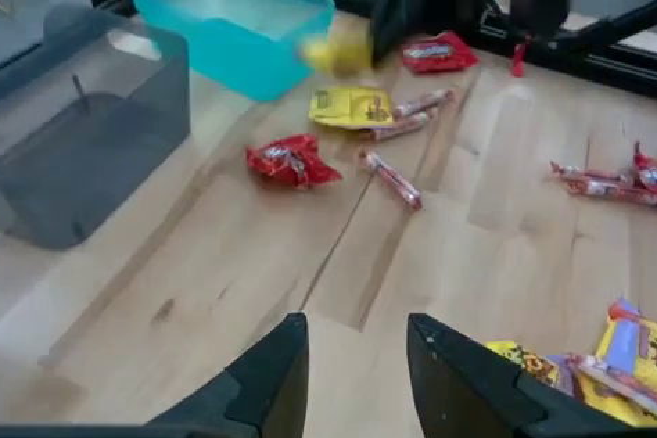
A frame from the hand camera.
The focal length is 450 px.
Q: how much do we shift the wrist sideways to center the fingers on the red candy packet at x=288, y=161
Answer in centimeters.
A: Left by 3.6 centimeters.
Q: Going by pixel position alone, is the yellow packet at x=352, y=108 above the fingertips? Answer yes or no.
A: Yes.
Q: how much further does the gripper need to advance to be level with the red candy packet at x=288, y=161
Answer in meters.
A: 0.277 meters.
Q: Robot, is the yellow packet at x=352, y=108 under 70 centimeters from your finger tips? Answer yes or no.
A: Yes.
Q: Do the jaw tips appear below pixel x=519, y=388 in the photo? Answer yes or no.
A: No.
